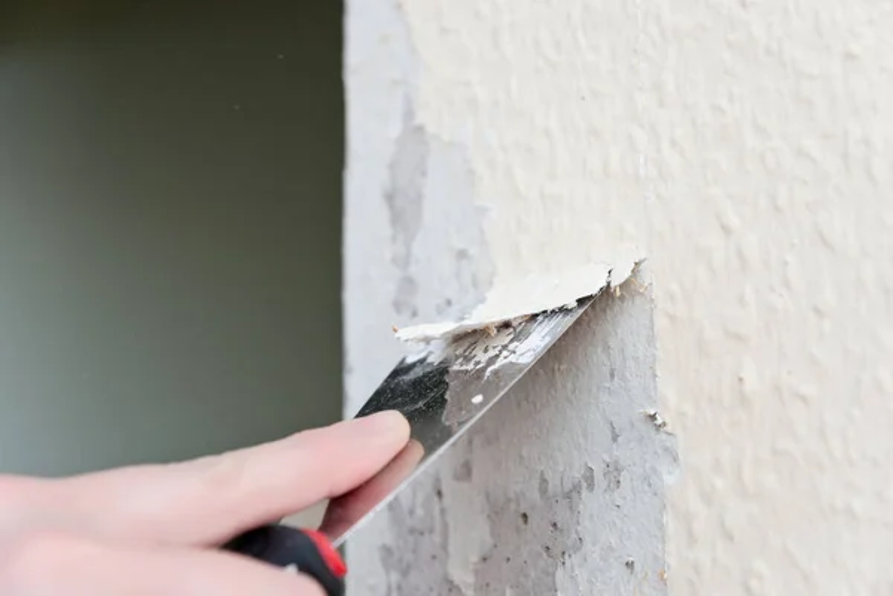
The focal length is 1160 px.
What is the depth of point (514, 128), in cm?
30.2
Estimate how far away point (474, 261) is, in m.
0.316
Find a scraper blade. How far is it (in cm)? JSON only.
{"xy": [432, 420], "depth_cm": 25.8}
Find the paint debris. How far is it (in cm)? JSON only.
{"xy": [532, 297], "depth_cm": 28.2}
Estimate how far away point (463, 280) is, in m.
0.320
